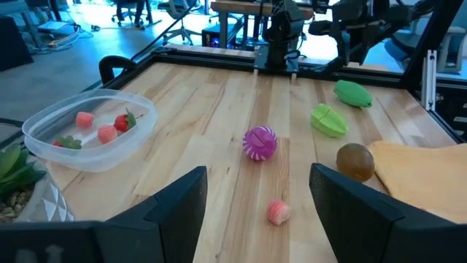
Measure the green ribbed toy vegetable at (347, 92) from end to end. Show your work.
Real size ≈ 8.1 cm
Endpoints: (335, 88), (371, 100)
Apparent size = √((371 − 335)² + (100 − 88)²) = 38 px
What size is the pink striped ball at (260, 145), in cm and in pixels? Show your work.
Real size ≈ 5.2 cm
Endpoints: (260, 126), (260, 160)
Apparent size = 160 − 126 = 34 px
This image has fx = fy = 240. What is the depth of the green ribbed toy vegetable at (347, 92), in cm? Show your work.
Depth = focal length × real size ÷ apparent size = 240 × 8.1 ÷ 38 = 51.2 cm
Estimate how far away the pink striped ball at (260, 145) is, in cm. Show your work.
Depth = focal length × real size ÷ apparent size = 240 × 5.2 ÷ 34 = 36.7 cm
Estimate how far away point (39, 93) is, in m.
2.316
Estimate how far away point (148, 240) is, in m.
0.052
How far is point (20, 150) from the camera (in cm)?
18.0
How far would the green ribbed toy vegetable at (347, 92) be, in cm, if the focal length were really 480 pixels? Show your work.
Depth = focal length × real size ÷ apparent size = 480 × 8.1 ÷ 38 = 102.3 cm
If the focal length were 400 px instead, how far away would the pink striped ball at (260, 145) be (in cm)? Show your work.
Depth = focal length × real size ÷ apparent size = 400 × 5.2 ÷ 34 = 61.2 cm
